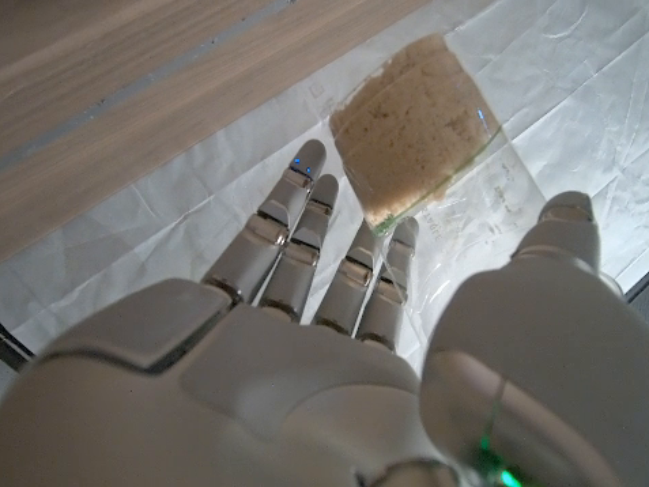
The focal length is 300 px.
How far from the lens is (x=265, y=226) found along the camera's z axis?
0.395 feet

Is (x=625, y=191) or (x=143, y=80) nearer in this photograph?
(x=143, y=80)

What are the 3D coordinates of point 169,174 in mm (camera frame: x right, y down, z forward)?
(-258, -106, 532)

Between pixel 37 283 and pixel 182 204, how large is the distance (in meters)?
0.244

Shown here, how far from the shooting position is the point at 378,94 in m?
0.111

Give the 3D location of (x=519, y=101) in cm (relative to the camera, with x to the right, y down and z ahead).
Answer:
(43.2, -29.1, 64.9)

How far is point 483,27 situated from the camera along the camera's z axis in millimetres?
621

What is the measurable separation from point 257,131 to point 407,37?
1.113 feet

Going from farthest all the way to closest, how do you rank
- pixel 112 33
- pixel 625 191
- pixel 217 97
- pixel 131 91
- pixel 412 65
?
pixel 625 191 → pixel 217 97 → pixel 131 91 → pixel 112 33 → pixel 412 65

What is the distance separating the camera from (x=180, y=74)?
304 mm

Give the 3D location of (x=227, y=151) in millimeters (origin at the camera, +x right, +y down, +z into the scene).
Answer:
(-166, -148, 547)

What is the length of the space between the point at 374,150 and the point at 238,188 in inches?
18.71

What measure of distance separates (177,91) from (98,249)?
1.069 feet

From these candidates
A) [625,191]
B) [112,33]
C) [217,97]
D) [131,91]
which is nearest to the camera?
[112,33]

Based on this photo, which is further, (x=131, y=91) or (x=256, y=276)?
(x=131, y=91)

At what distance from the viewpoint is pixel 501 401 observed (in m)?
0.043

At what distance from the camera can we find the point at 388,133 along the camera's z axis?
0.111 m

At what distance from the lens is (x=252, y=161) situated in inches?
21.88

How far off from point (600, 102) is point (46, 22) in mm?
988

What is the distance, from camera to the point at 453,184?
0.347ft

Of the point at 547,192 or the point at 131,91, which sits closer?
the point at 131,91

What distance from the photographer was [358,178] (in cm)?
12.0

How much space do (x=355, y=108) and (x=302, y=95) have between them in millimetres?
491
